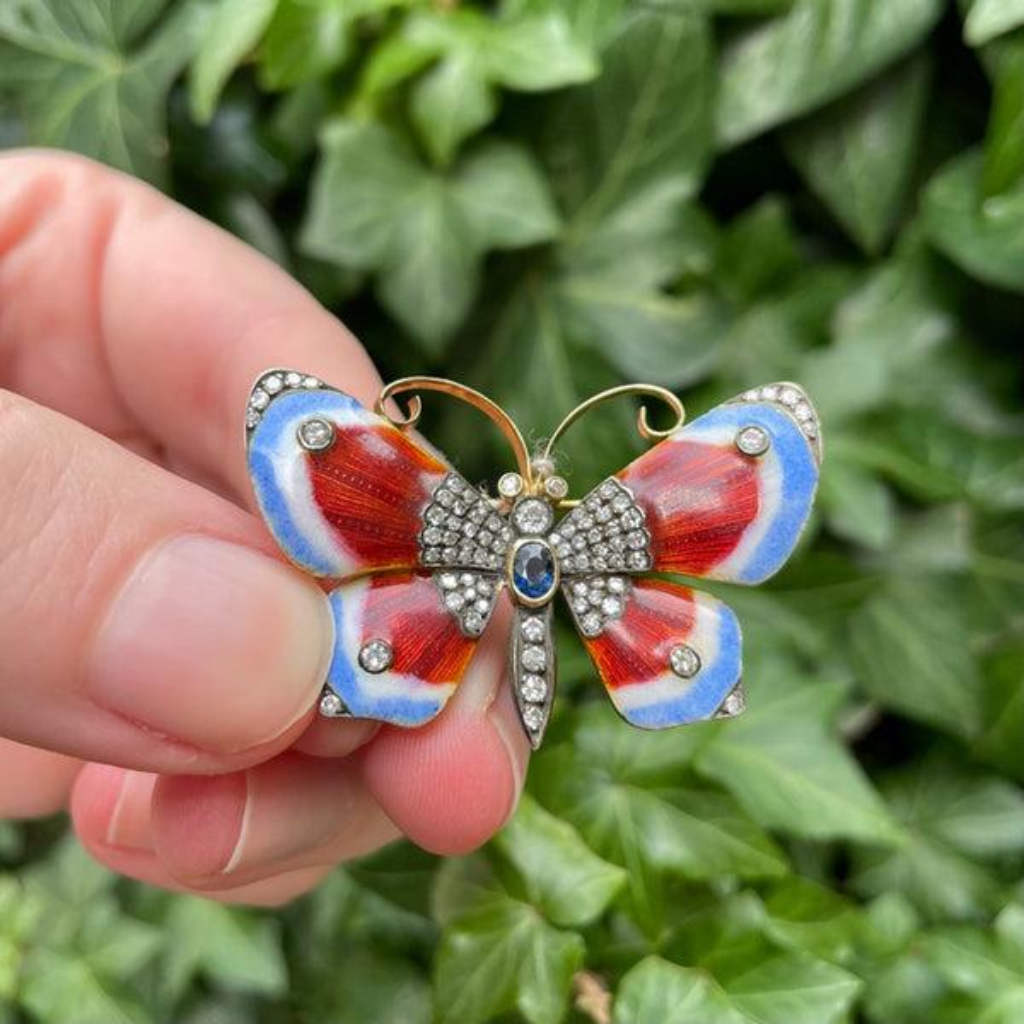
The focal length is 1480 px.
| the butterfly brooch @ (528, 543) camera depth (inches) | 4.2 |
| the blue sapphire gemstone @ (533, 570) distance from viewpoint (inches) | 4.2 |
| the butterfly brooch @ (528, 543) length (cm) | 3.7 |
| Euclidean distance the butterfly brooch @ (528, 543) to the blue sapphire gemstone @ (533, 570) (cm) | 0.2 |
